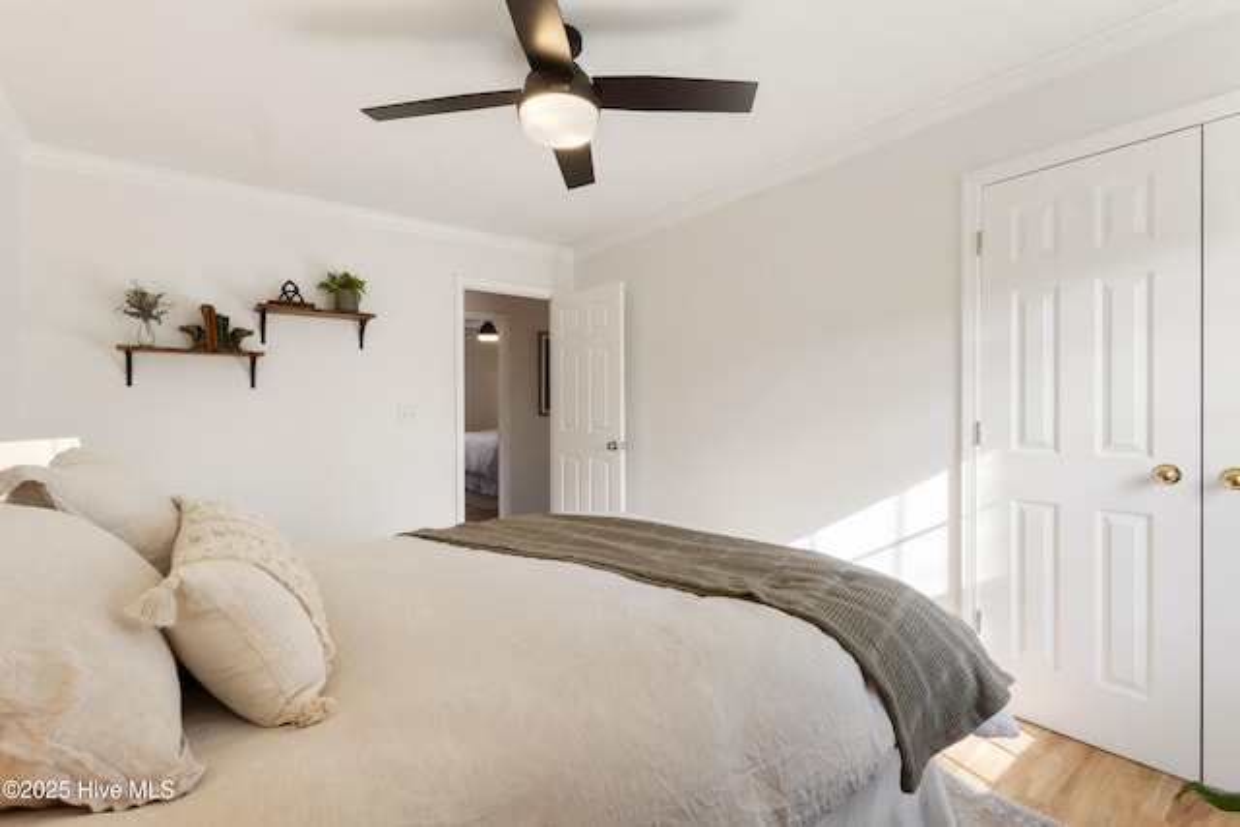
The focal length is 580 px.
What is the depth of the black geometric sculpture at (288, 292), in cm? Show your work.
Opposite edges: (268, 300), (315, 305)
Physical span ≈ 27.5 cm
Span in the image = √((315 - 268)² + (305 - 300)²) = 47 px
Distance from the camera = focal length × physical span / span in the image = 580 × 27.5 / 47 = 339.4 cm
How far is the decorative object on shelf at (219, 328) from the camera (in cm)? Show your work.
Opposite edges: (201, 331), (251, 331)
Physical span ≈ 26.5 cm
Span in the image = 251 - 201 = 50 px
Distance from the camera = focal length × physical span / span in the image = 580 × 26.5 / 50 = 307.4 cm
